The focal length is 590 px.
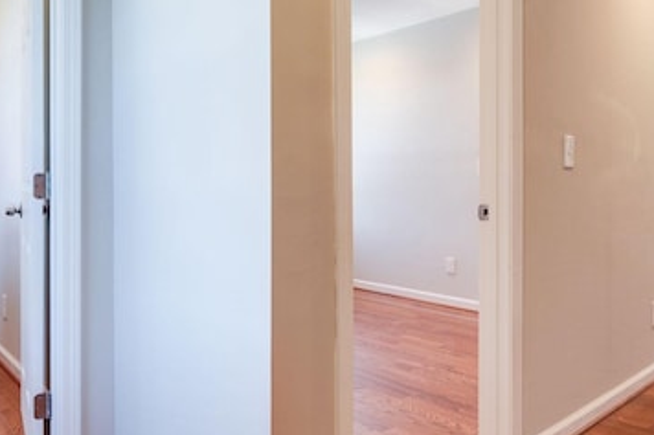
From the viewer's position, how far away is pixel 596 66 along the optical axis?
2.40 m

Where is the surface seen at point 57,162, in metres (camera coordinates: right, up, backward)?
(-0.86, 0.18, -1.88)

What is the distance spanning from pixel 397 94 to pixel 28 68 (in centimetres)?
372

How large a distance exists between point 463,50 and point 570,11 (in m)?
2.55

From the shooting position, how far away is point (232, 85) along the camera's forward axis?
141 centimetres

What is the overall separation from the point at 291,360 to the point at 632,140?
209cm

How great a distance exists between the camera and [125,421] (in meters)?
1.97

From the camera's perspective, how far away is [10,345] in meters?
3.16

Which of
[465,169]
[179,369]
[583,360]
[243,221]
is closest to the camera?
[243,221]

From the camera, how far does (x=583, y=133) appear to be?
2.32m

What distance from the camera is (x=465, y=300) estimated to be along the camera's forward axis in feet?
15.7

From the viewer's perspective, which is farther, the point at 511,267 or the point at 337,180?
the point at 511,267

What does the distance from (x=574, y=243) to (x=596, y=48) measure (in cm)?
82

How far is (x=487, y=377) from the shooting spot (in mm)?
2050

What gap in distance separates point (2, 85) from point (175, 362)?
7.58 ft

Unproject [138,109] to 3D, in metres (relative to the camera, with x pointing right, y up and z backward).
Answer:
(-0.59, 0.34, -1.83)

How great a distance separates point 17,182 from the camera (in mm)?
2925

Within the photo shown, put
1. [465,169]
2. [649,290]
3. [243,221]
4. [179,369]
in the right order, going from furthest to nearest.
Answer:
[465,169], [649,290], [179,369], [243,221]

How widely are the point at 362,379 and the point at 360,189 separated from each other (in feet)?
9.34

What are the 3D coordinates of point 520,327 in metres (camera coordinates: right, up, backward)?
(0.66, -0.37, -2.02)

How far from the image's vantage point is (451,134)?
15.9 feet

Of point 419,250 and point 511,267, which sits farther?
point 419,250

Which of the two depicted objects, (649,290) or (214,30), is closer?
(214,30)
